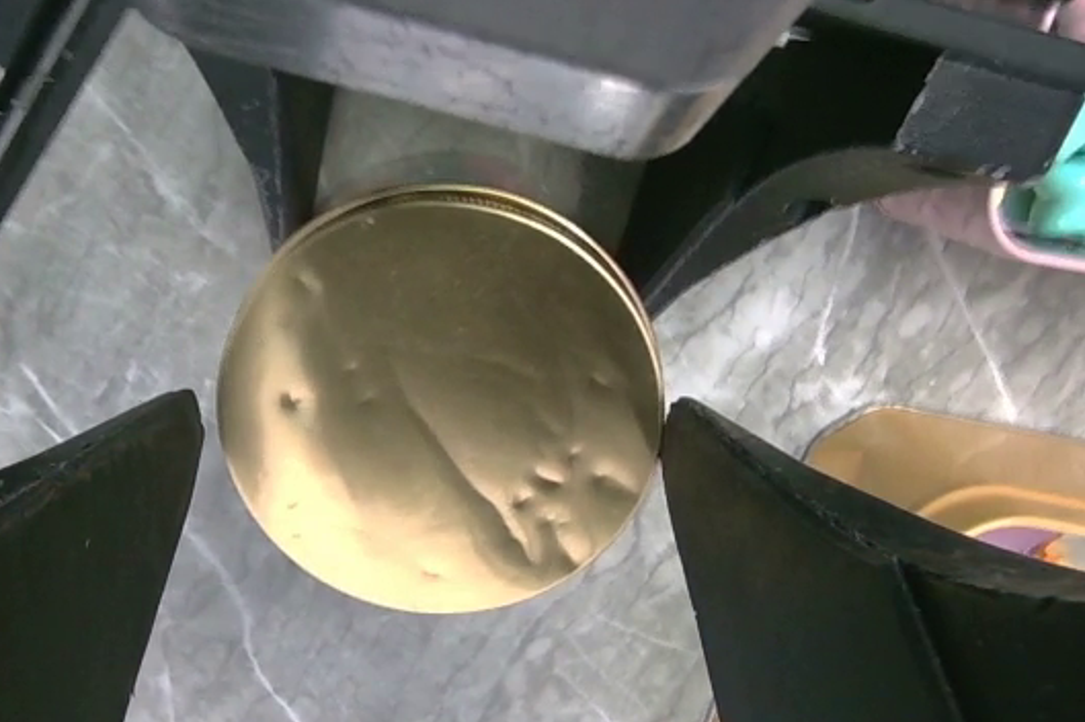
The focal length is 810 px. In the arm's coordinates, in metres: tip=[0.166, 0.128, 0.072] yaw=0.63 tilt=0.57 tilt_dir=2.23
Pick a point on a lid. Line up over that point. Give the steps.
Lid: pixel (437, 394)
Spot straight below the gripper: (424, 415)
Gap right in the picture ≈ 0.003 m
Gap up in the picture ≈ 0.005 m
Picture right, in the arm's axes = (cos(yaw), sin(yaw)) = (cos(0.63), sin(0.63)) = (0.808, 0.589)
Picture up, in the arm's axes = (-sin(yaw), cos(yaw)) = (-0.589, 0.808)
Move = gap right × picture right + gap up × picture up = 0.003 × (0.808, 0.589) + 0.005 × (-0.589, 0.808) = (-0.001, 0.006) m
New position = tip + move = (0.166, 0.128) + (-0.001, 0.006) = (0.165, 0.134) m
Length of the move = √((-0.001)² + 0.006²) = 0.006 m
Lined up already (within 0.02 m)? 0.006 < 0.02, so yes
